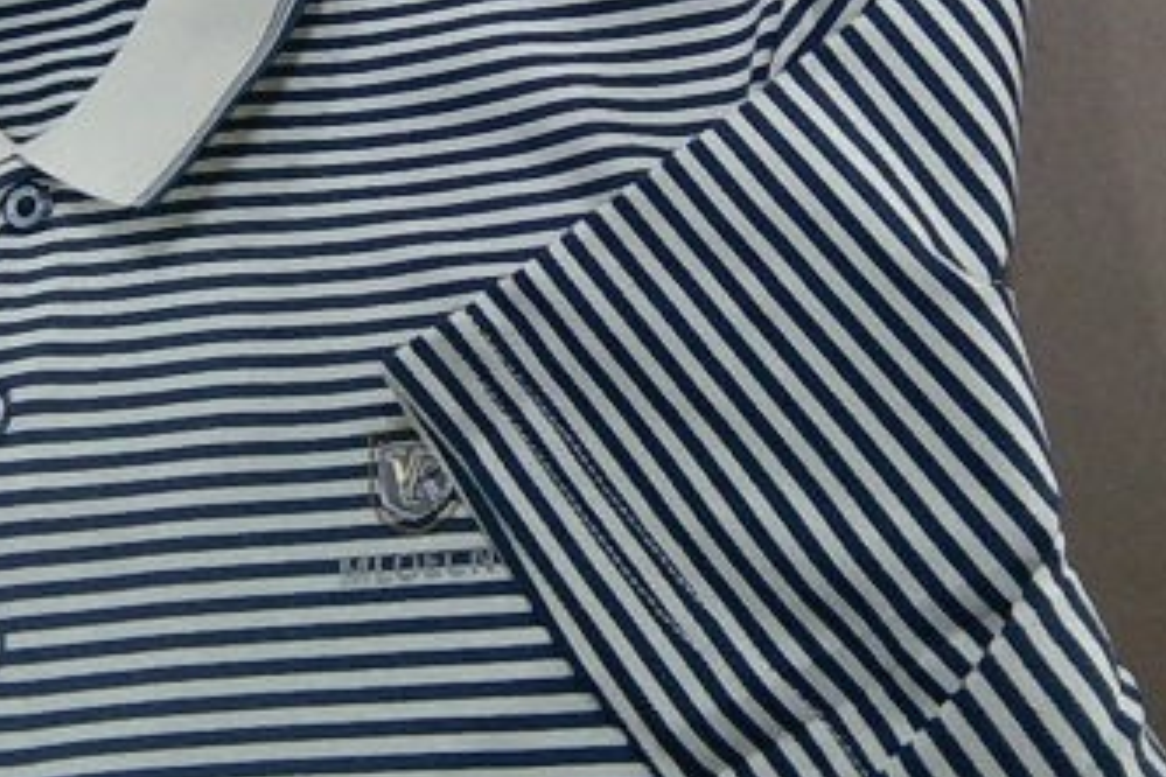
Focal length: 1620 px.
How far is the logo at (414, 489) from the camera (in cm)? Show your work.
Real size ≈ 1.9 cm
Opposite edges: (414, 435), (414, 530)
Size in the image = 530 - 435 = 95 px
Depth = focal length × real size / size in the image = 1620 × 1.9 / 95 = 32.4 cm
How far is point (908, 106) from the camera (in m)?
0.312
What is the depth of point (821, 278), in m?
0.301
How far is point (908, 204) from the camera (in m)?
0.298
